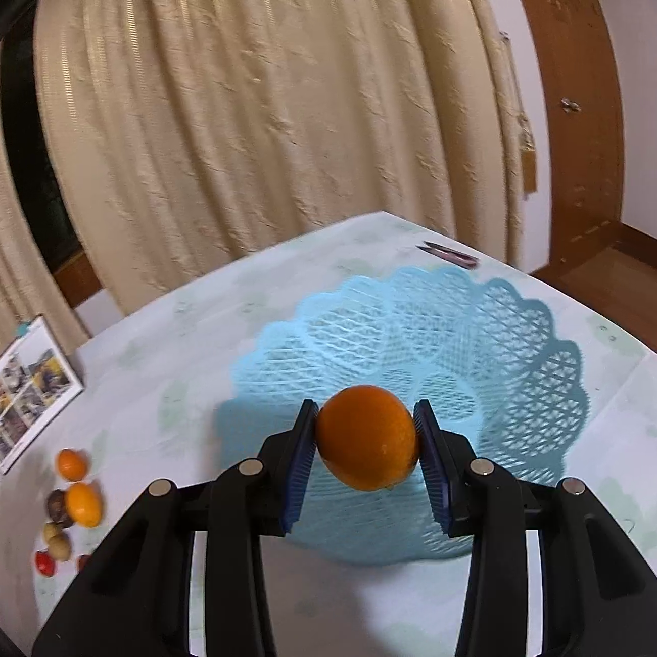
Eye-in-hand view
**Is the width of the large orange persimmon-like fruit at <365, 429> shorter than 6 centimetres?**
Yes

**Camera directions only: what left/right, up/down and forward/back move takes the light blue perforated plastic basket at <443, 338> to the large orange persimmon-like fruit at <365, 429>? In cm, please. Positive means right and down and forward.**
[-6.2, +2.7, -13.8]

